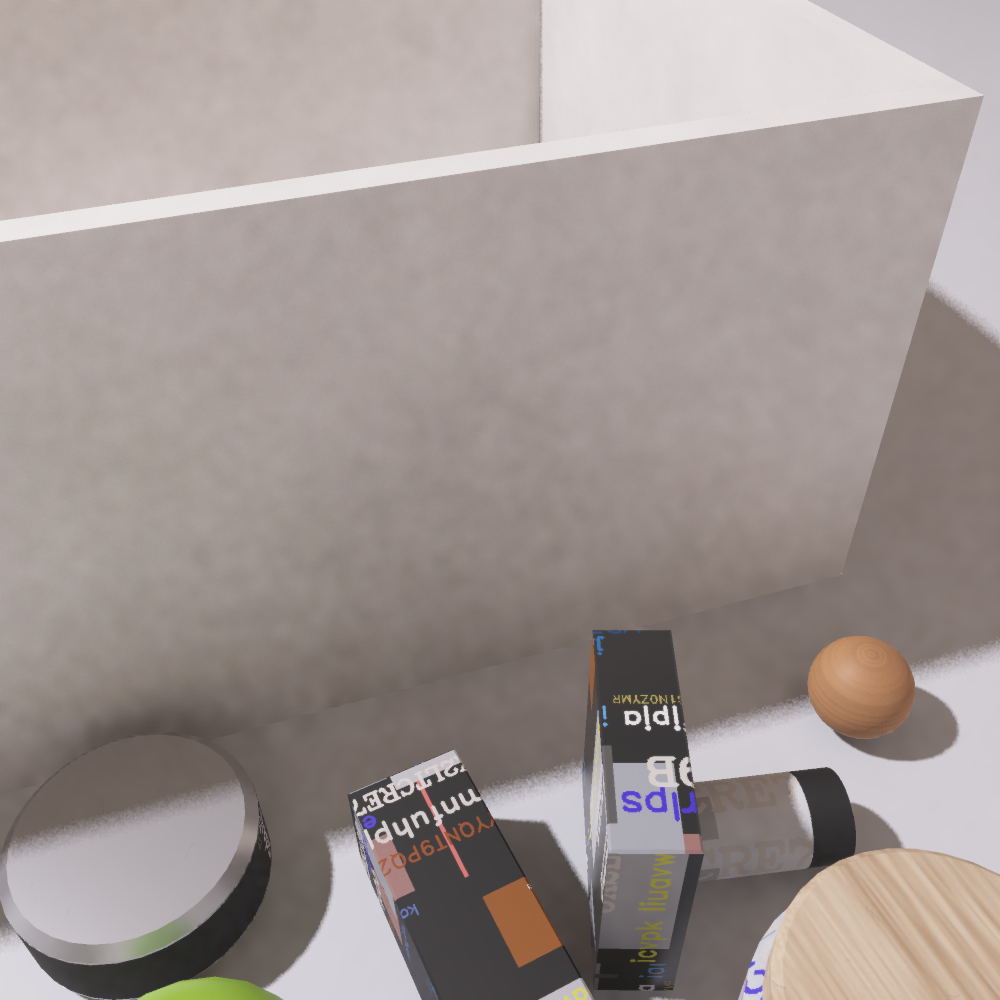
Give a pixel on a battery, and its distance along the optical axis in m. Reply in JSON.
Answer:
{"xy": [774, 823], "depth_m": 0.345}

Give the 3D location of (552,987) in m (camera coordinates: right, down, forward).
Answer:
(0.015, 0.140, 0.292)

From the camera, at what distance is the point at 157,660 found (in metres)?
0.37

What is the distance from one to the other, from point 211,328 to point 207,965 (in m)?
0.21

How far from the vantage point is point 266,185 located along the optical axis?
285 millimetres

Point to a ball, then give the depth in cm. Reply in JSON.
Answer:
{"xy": [861, 687], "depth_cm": 38.2}

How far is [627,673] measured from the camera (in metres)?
0.32

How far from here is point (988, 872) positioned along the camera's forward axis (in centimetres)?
21.7

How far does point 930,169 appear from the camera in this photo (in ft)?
1.11

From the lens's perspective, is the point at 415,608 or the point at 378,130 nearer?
the point at 415,608

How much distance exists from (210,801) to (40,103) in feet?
1.48

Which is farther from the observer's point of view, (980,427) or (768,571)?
(980,427)

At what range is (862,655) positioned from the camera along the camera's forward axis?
1.270 feet

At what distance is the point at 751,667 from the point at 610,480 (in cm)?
11.2

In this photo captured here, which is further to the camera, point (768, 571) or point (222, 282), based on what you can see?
point (768, 571)

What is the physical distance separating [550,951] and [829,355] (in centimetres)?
23.0

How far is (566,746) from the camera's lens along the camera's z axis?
0.41m

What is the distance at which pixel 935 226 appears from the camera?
1.167 ft

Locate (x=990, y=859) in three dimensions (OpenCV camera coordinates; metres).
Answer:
(0.176, 0.129, 0.367)
